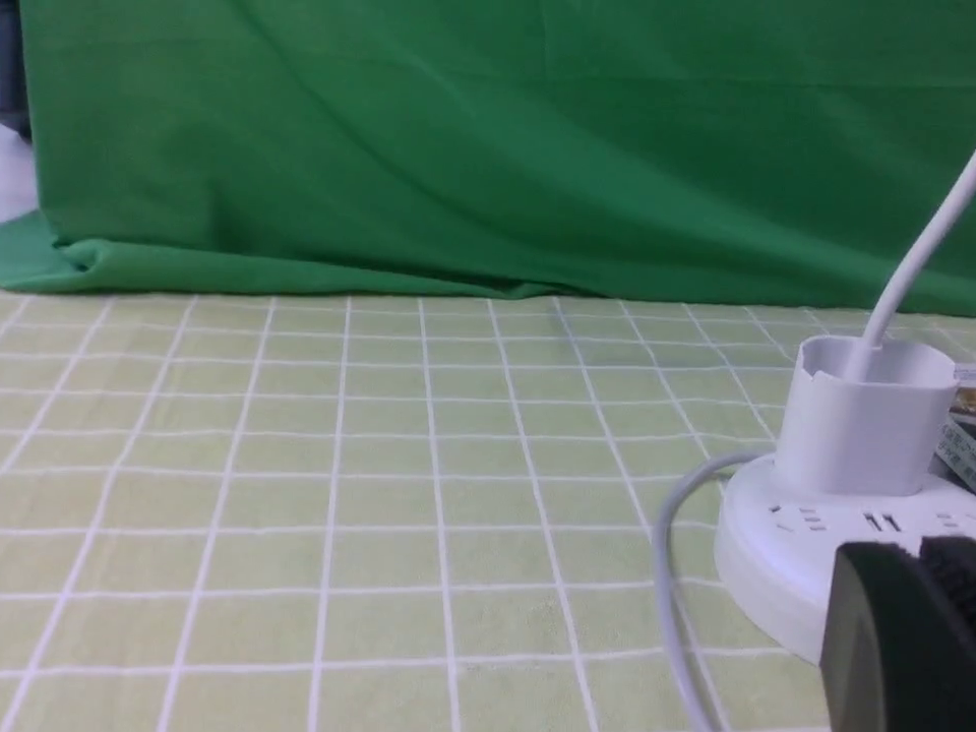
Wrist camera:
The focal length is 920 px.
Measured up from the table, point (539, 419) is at 0 millimetres.
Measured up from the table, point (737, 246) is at 48 millimetres.
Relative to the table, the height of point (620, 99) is 140 millimetres.
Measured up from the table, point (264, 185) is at 65 millimetres.
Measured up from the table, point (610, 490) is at 0 millimetres.
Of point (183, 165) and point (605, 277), point (183, 165) is higher.
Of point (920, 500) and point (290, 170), point (920, 500) is lower.
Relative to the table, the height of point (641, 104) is 138 millimetres.
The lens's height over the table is 250 millimetres.
